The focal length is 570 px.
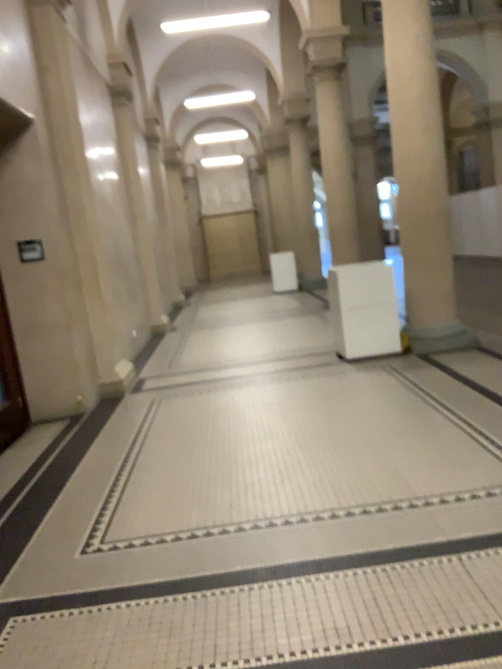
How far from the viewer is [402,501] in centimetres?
288

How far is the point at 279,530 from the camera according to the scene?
278cm

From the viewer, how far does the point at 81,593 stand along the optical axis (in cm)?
247

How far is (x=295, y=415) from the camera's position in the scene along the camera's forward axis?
14.7ft

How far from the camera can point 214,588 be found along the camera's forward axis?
238 cm

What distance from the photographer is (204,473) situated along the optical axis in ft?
11.9

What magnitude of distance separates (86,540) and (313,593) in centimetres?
129

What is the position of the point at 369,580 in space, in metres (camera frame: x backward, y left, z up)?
(-2.30, -0.47, -1.00)

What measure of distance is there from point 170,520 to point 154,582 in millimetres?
568

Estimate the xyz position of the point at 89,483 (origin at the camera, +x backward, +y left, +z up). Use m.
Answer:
(-3.68, 1.06, -0.98)

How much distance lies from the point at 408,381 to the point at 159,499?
2.60 meters

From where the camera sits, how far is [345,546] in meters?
2.55

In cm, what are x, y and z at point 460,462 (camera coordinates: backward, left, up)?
(-324, -119, -74)

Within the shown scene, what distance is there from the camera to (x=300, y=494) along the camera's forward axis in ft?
10.3

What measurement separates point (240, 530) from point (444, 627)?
3.66ft

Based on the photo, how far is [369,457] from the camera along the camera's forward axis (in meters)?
3.50
